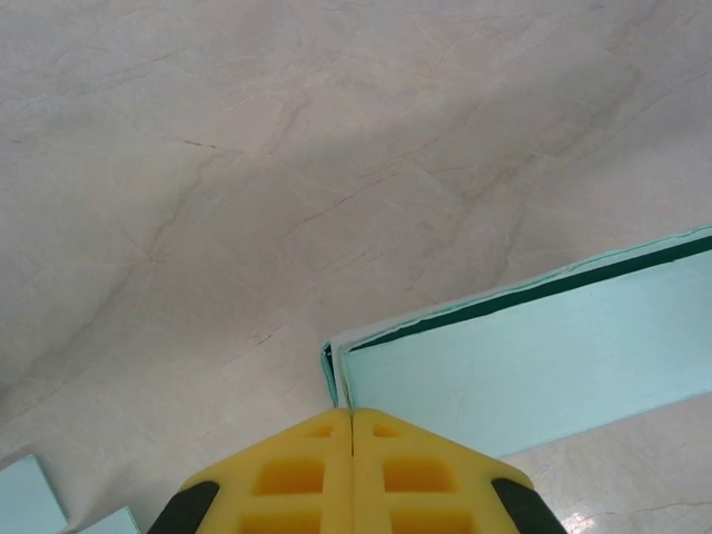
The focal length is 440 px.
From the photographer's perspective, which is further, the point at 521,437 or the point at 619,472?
the point at 619,472

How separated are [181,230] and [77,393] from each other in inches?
3.62

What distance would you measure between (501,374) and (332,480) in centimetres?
7.0

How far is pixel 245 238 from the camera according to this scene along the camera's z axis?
0.755ft

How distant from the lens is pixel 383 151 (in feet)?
0.82

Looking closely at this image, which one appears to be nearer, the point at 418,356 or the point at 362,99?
the point at 418,356

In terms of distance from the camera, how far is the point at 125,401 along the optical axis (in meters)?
0.21

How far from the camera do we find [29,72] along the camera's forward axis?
241 mm

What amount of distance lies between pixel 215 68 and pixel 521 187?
0.19 metres

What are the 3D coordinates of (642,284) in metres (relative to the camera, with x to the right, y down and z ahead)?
(0.083, 0.004, 0.122)

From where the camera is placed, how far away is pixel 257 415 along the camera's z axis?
210mm

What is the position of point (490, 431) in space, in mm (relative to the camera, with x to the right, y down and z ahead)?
(37, 43, 116)

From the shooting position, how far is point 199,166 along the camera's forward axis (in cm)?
23.7

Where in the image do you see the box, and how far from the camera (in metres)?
[534,356], 0.119 metres

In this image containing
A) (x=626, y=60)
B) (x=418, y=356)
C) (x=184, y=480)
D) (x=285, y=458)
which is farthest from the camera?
(x=626, y=60)

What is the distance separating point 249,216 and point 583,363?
172mm

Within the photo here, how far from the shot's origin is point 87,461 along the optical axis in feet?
0.65

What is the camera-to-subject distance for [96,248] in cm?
22.2
